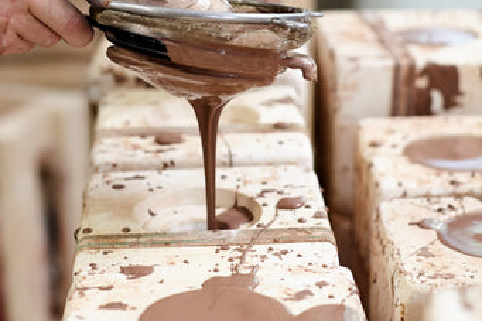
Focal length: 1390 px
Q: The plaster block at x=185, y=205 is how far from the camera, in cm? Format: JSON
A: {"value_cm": 101.8}
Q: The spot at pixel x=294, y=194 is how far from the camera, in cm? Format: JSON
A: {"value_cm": 100.1}
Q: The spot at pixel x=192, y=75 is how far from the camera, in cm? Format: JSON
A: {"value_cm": 92.3}
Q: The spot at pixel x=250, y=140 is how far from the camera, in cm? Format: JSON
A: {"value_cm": 109.6}
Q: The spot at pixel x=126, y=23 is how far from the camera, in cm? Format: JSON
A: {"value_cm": 91.1}
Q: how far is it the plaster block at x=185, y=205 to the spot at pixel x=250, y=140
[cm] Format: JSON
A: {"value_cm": 10.1}
